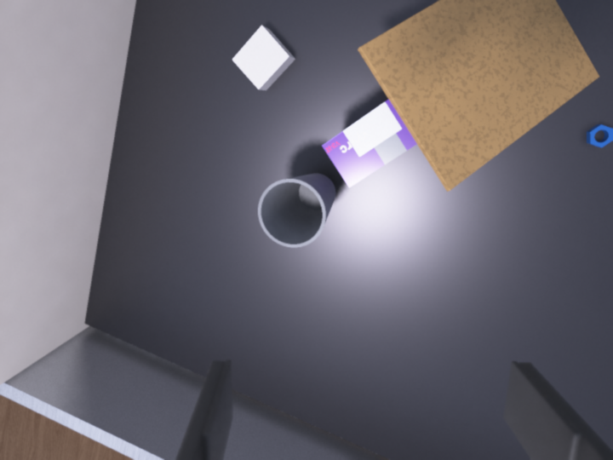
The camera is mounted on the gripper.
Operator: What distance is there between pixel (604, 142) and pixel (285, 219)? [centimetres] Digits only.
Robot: 32.2
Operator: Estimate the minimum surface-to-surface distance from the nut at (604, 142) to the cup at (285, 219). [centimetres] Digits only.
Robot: 25.8
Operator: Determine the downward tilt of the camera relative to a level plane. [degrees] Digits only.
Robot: 70
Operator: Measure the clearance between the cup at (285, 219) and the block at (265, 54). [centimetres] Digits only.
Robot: 10.4
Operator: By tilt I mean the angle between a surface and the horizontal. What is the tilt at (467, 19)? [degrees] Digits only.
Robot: 35
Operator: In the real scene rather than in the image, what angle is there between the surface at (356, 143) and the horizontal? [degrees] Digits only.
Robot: 0
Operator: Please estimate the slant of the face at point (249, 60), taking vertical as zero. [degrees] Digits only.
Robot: 90
